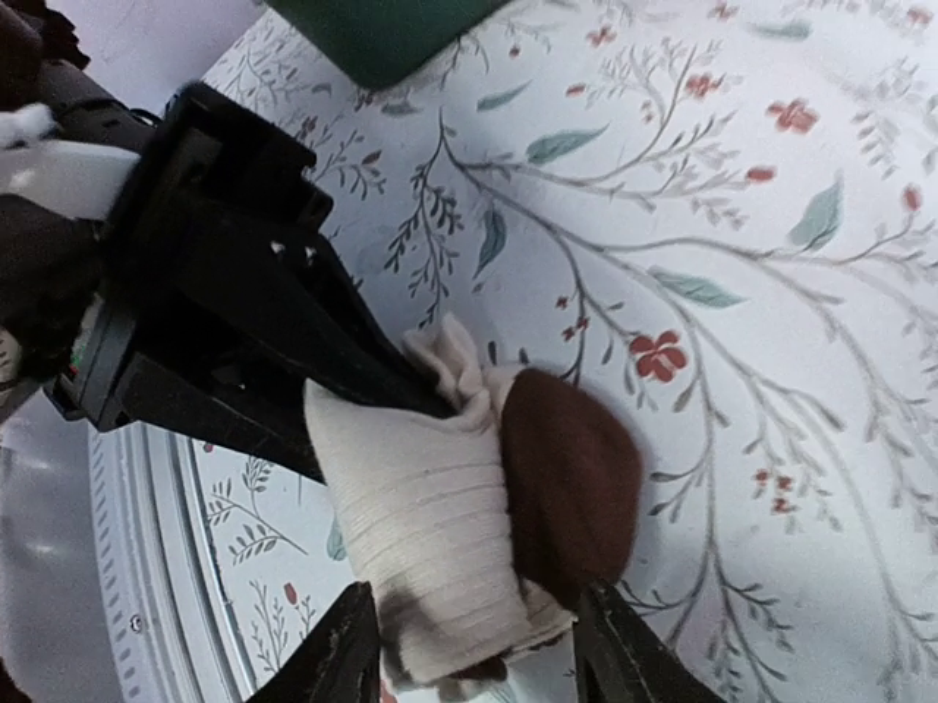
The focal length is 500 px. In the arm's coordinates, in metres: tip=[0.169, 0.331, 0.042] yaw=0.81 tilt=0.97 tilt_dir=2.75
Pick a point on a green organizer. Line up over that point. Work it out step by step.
Green organizer: at (378, 40)
Where the gripper would land: (477, 603)
Gap right in the picture ≈ -0.046 m
Gap up in the picture ≈ 0.234 m
Picture right, in the arm's axes = (cos(yaw), sin(yaw)) = (cos(0.81), sin(0.81)) = (0.689, 0.724)
Picture up, in the arm's axes = (-sin(yaw), cos(yaw)) = (-0.724, 0.689)
Move = gap right × picture right + gap up × picture up = -0.046 × (0.689, 0.724) + 0.234 × (-0.724, 0.689) = (-0.201, 0.128) m
New position = tip + move = (0.169, 0.331) + (-0.201, 0.128) = (-0.032, 0.459) m
Length of the move = √((-0.201)² + 0.128²) = 0.238 m
Lined up before moving (within 0.02 m)? 0.238 ≥ 0.02, so no
